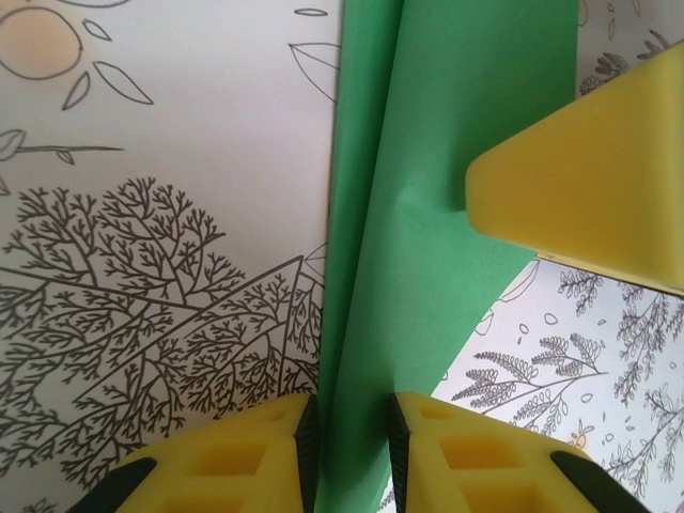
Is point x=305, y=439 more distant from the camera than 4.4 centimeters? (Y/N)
Y
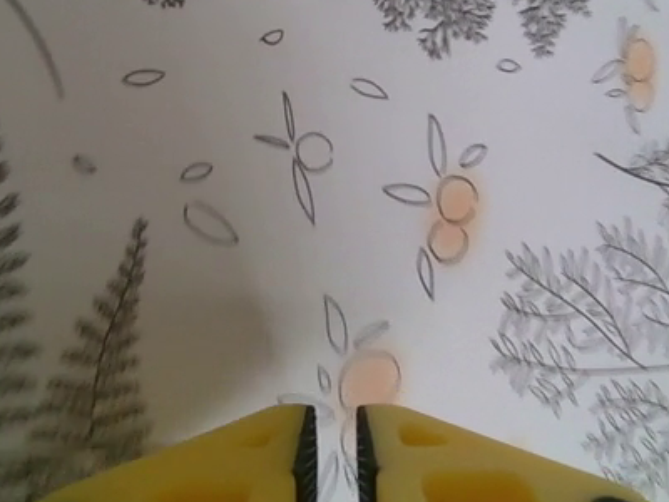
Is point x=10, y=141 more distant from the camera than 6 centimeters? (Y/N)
Y
